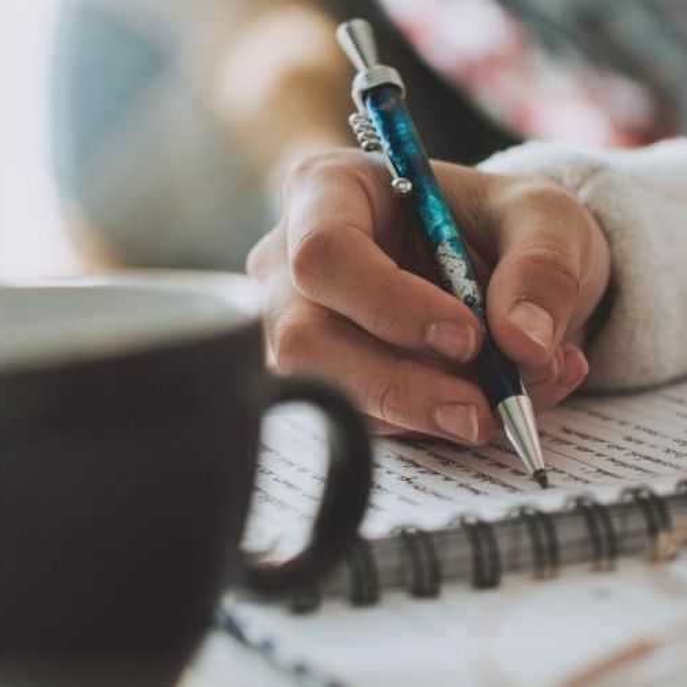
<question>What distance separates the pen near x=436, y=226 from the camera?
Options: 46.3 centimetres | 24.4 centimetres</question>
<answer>46.3 centimetres</answer>
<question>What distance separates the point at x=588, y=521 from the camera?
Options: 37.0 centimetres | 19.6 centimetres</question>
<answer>37.0 centimetres</answer>
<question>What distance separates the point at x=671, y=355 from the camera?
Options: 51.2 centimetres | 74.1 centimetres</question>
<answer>51.2 centimetres</answer>
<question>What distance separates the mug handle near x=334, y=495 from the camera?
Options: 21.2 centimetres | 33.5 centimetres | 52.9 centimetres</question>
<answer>33.5 centimetres</answer>
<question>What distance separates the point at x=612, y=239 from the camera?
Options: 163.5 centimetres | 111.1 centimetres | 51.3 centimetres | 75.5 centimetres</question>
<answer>51.3 centimetres</answer>
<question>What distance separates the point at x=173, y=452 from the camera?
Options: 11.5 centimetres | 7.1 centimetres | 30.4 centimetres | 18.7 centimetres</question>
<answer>30.4 centimetres</answer>
